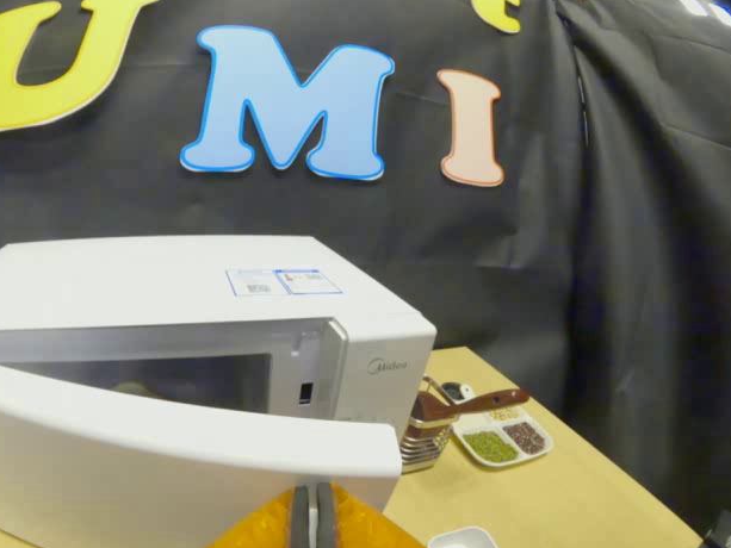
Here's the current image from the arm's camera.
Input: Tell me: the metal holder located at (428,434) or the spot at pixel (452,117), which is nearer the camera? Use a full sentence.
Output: In this photo, of the metal holder located at (428,434) and the spot at pixel (452,117), the one closer to the camera is the metal holder located at (428,434).
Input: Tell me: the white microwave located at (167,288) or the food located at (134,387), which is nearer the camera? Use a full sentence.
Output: In this photo, of the white microwave located at (167,288) and the food located at (134,387), the one closer to the camera is the white microwave.
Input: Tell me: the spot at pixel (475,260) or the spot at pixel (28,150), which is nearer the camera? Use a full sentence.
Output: In this photo, of the spot at pixel (475,260) and the spot at pixel (28,150), the one closer to the camera is the spot at pixel (28,150).
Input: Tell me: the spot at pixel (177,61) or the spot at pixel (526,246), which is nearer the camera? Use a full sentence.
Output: In this photo, of the spot at pixel (177,61) and the spot at pixel (526,246), the one closer to the camera is the spot at pixel (177,61).
